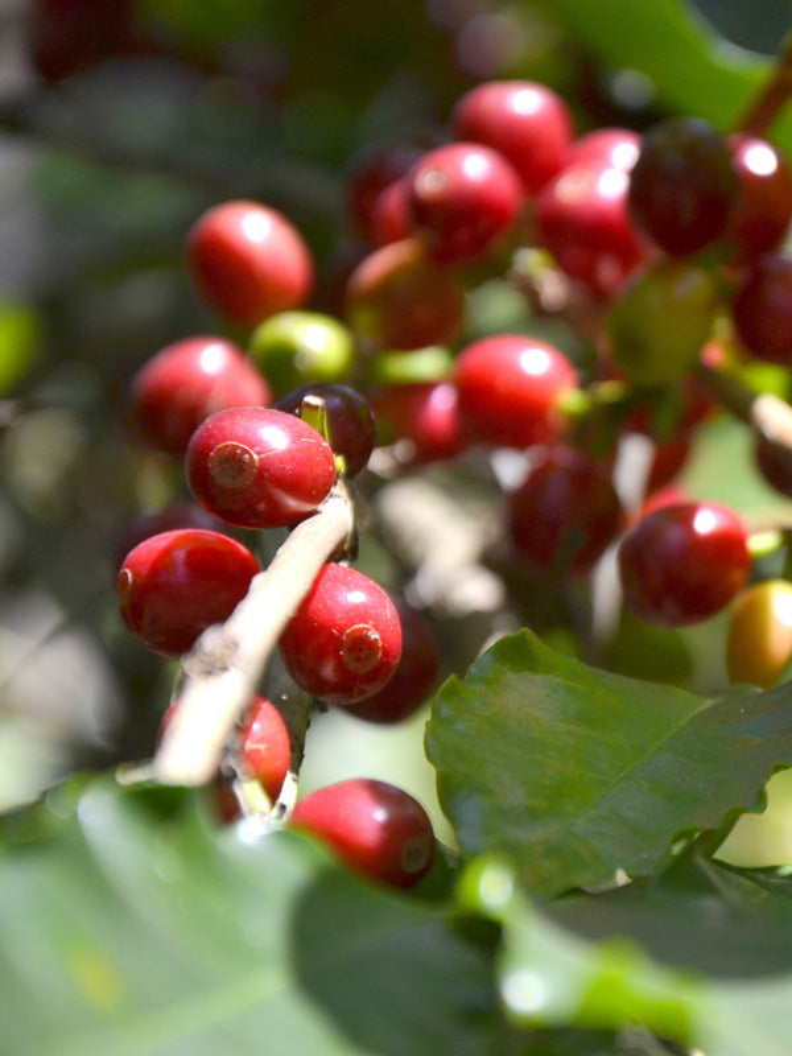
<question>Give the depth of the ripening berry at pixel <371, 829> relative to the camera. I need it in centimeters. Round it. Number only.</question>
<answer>17</answer>
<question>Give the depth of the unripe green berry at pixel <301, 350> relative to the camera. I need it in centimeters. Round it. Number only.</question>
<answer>24</answer>
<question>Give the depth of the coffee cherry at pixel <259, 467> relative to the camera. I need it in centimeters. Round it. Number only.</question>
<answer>17</answer>
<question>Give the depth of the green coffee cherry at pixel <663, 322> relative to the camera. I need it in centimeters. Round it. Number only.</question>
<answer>22</answer>
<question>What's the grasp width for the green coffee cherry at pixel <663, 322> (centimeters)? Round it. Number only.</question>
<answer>1</answer>
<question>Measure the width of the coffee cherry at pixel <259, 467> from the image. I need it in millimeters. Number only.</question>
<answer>14</answer>
